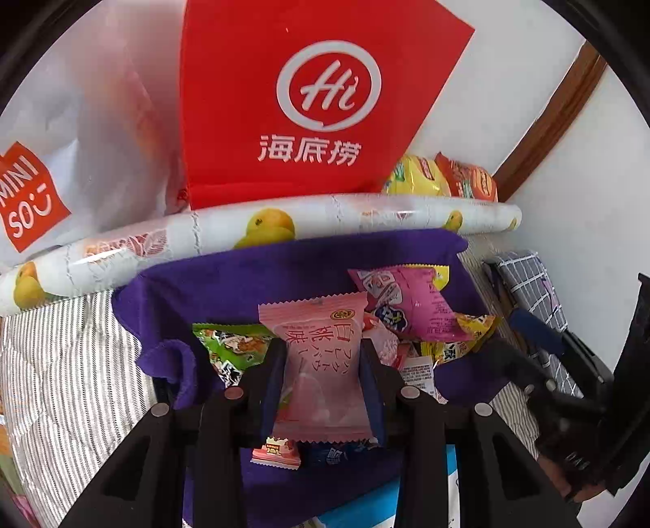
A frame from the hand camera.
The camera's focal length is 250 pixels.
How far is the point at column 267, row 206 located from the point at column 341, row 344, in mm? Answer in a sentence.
The distance of the point at column 267, row 206 from the point at column 341, row 344 is about 131 mm.

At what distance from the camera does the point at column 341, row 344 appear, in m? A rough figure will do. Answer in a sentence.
The point at column 341, row 344 lies at roughly 0.11 m from the camera.

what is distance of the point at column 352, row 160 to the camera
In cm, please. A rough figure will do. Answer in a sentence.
The distance between the lens and the point at column 352, row 160 is 22 cm.

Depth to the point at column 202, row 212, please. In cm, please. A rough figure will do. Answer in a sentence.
The range from the camera to the point at column 202, row 212 is 17 cm.

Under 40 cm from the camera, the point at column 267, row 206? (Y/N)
Y

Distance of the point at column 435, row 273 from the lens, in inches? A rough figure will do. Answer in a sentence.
The camera is separated from the point at column 435, row 273 by 9 in.

